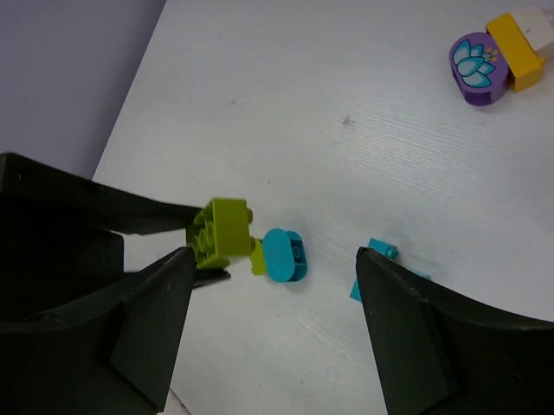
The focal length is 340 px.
Under the convention that brightness falls off with distance from the lens in a depth image, which object shows up more brightly, the purple lego at (478, 62) or the long lime green brick at (218, 235)?
=> the long lime green brick
With x set to the purple lego at (478, 62)'s center column, would img[:, :x] contain the long lime green brick at (218, 235)'s center?
=> yes
Moving at the same steady speed straight from the camera, which could the gripper reach first, the purple lego at (478, 62) or the long lime green brick at (218, 235)?
=> the long lime green brick
To push the yellow brick at (525, 65) away from the long lime green brick at (218, 235), which side of the yellow brick at (525, 65) does my hand go on, right or left, from the camera's view?
=> left
The yellow brick at (525, 65) would end up on which side, right or left, if the picture were turned through 180°?
=> left
After a vertical flip of this frame, where would the purple lego at (478, 62) appear: right or left?
=> right
